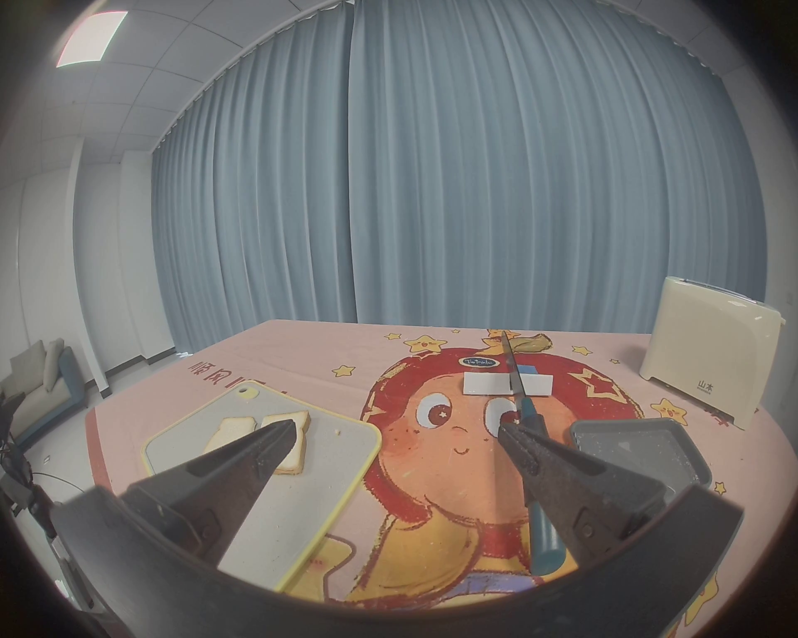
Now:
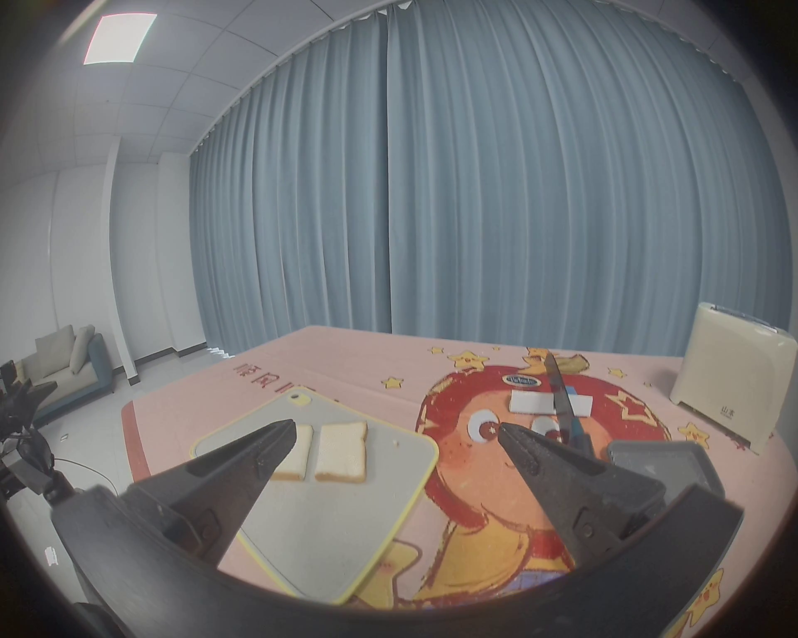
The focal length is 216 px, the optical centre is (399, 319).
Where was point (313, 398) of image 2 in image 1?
[261, 391]
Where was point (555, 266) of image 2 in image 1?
[519, 250]
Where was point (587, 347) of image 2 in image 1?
[553, 328]
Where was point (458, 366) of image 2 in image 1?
[413, 351]
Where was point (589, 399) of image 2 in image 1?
[549, 378]
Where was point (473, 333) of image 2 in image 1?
[439, 321]
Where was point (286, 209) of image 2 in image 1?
[247, 203]
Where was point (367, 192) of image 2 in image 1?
[327, 182]
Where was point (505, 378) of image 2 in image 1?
[462, 360]
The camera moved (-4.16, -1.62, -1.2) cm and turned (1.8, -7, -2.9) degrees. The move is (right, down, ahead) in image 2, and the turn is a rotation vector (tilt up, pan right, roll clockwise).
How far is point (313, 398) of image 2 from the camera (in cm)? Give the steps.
Match in image 1: (261, 391)
Lens distortion: too large to triangulate
Depth by eye ≈ 30.4 cm
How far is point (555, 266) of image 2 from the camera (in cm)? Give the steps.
Match in image 1: (519, 250)
Lens distortion: too large to triangulate
Depth by eye ≈ 78.0 cm
